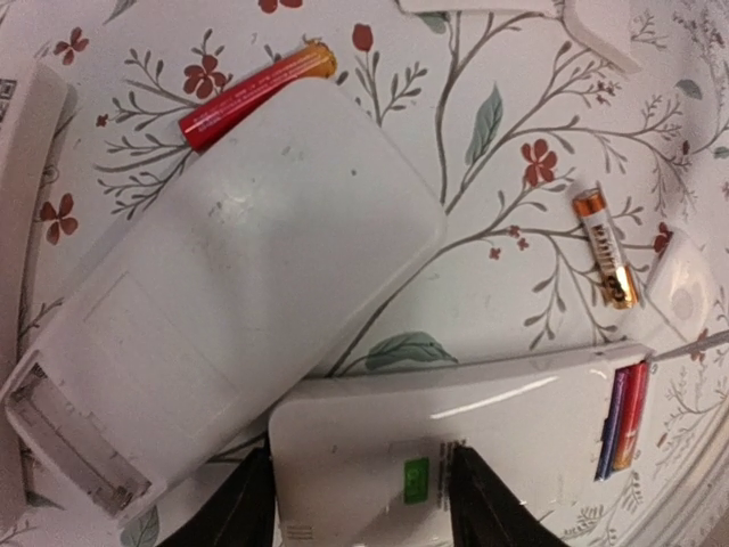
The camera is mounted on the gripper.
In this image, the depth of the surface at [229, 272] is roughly 8 cm.
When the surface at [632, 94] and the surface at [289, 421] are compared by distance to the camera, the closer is the surface at [289, 421].
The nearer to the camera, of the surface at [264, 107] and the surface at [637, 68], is the surface at [264, 107].
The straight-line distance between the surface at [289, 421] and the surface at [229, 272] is 4 cm.
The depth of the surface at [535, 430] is 10 cm.
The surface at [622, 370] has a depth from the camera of 11 cm.
